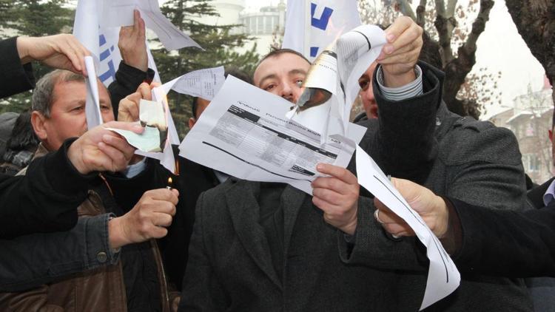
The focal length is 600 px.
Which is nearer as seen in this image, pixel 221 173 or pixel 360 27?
pixel 360 27

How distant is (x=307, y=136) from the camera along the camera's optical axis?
1.96 meters

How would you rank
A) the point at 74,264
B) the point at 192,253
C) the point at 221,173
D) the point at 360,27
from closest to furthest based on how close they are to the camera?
the point at 360,27 < the point at 74,264 < the point at 192,253 < the point at 221,173

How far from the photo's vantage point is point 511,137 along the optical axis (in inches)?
95.9

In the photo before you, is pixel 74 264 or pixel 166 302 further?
pixel 166 302

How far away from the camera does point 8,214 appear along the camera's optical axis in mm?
2213

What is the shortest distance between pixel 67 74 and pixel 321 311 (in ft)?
5.60

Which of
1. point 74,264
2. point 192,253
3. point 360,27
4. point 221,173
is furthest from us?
point 221,173

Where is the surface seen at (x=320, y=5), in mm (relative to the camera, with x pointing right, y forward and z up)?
(311, 4340, 1081)

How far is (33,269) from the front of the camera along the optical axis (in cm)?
235

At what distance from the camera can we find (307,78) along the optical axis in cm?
170

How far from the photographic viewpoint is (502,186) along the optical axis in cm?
229

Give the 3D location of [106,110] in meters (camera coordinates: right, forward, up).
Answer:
(-0.84, 2.99, 0.22)

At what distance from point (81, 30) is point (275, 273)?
1864 mm

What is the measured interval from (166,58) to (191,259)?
45.6 feet

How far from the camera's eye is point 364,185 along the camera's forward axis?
5.22ft

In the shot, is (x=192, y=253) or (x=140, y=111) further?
(x=192, y=253)

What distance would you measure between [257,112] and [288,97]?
3.69 ft

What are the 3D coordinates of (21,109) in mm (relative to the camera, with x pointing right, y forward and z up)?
(-6266, 14773, 1148)

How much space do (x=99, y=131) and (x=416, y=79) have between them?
115cm

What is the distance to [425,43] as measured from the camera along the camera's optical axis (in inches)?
254

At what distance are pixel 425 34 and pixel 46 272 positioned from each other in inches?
197

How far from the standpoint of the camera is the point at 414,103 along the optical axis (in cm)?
217
